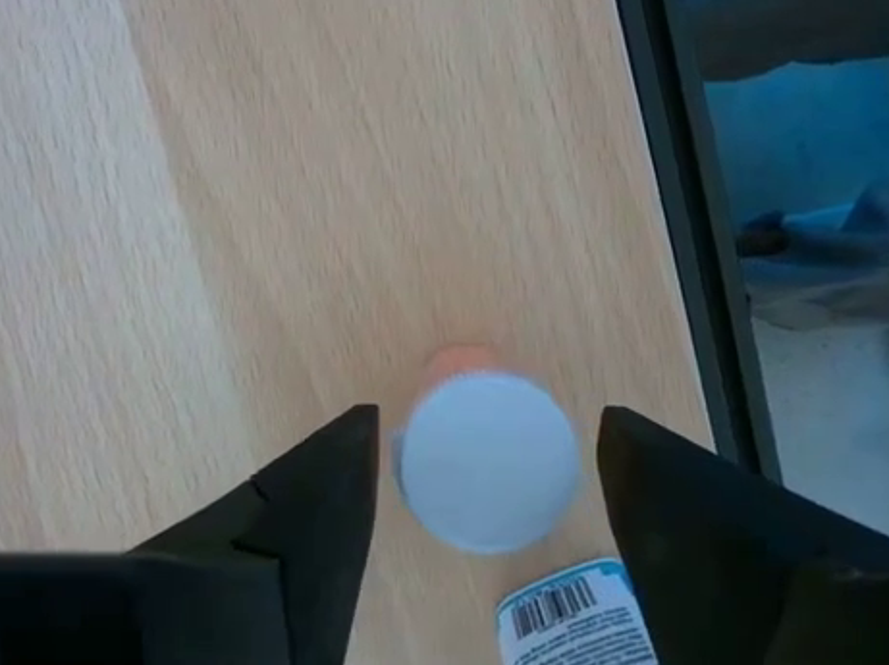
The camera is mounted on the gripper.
teleop here, will the white cap fit between the pads at 1cm open? Answer in JSON.
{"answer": false}
Tell me the distance from the camera to the white cap. In centimetres, please. Roughly is fine. Answer in JSON.
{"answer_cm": 9}
